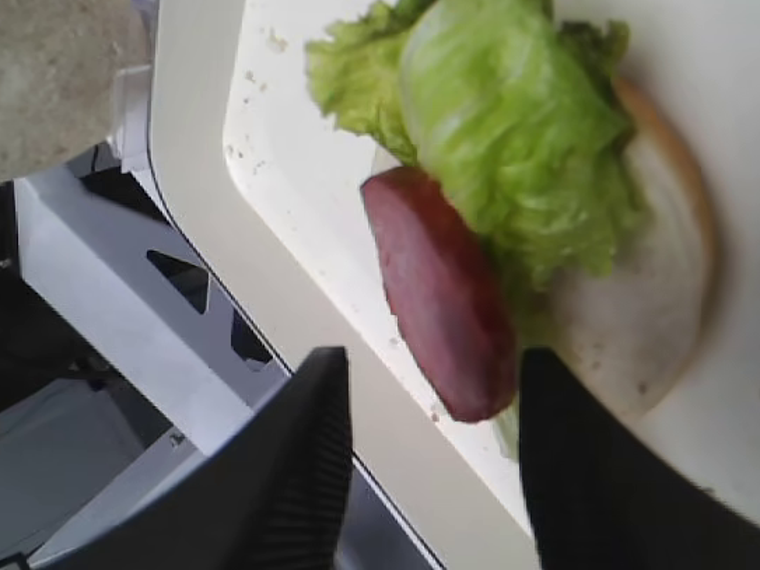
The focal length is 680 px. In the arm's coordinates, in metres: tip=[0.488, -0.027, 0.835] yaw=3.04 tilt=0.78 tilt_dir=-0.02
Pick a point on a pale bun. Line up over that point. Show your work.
Pale bun: at (63, 27)
Going straight down, the gripper lands at: (466, 380)
Gap right in the image ≈ -0.189 m
Gap up in the image ≈ 0.037 m
Image right, in the arm's axes = (cos(yaw), sin(yaw)) = (cos(3.04), sin(3.04)) = (-0.995, 0.101)
Image up, in the arm's axes = (-sin(yaw), cos(yaw)) = (-0.101, -0.995)
Move = gap right × image right + gap up × image up = -0.189 × (-0.995, 0.101) + 0.037 × (-0.101, -0.995) = (0.184, -0.056) m
New position = tip + move = (0.488, -0.027) + (0.184, -0.056) = (0.672, -0.083) m
Length of the move = √(0.184² + (-0.056)²) = 0.192 m
Already lined up (within 0.02 m)? 0.192 ≥ 0.02, so no
